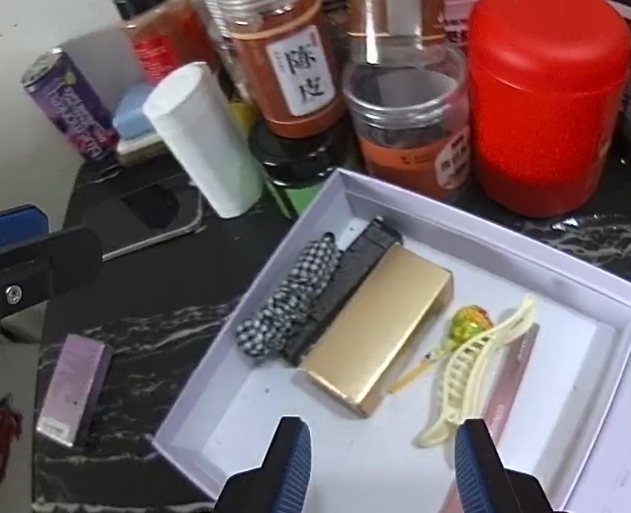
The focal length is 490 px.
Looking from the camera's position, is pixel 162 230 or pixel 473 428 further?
pixel 162 230

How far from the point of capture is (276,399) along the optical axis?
319 millimetres

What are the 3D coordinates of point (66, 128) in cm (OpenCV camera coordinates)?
(-26.4, -13.7, 45.7)

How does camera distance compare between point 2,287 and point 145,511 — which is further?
point 145,511

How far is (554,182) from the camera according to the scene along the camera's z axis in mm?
296

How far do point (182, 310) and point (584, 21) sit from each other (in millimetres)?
348

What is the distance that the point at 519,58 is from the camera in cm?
23.2

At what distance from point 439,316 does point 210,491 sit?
180 millimetres

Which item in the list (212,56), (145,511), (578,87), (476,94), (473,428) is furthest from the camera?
(212,56)

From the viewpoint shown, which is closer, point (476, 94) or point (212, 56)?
point (476, 94)

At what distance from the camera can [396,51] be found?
26.2 centimetres

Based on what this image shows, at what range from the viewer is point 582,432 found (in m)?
0.244

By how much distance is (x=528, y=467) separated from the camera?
250mm

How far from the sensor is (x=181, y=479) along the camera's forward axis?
31.3cm

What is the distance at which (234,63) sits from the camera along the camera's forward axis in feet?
1.351

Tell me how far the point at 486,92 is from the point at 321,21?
10.7cm

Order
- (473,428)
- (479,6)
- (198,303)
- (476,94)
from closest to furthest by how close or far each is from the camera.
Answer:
(473,428), (479,6), (476,94), (198,303)

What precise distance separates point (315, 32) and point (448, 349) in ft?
0.688

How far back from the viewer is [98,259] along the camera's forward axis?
0.151 meters

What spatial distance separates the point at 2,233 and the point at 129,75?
38.6 cm

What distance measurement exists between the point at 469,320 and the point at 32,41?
0.490m

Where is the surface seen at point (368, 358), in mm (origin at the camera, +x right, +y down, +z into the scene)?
(30, 59, 276)

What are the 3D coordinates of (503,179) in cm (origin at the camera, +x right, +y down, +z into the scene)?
(12.8, -5.5, 32.0)
